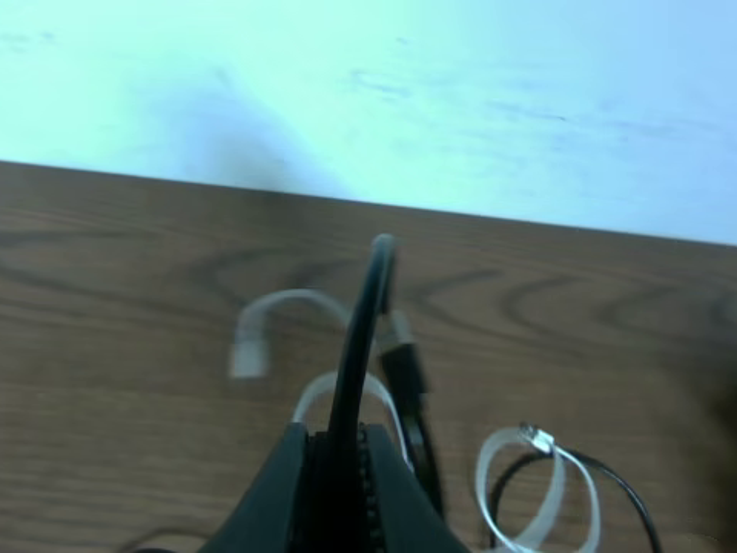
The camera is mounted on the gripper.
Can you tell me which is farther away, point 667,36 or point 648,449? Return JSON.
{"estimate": "point 648,449"}
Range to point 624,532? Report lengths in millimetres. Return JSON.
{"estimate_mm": 412}
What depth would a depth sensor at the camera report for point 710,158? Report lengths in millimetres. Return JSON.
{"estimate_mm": 475}
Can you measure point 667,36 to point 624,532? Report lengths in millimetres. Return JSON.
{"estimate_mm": 380}
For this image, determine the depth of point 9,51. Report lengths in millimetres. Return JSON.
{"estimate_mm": 348}
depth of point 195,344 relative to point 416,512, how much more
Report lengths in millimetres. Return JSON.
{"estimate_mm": 341}
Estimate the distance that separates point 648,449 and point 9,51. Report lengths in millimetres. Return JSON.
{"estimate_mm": 612}
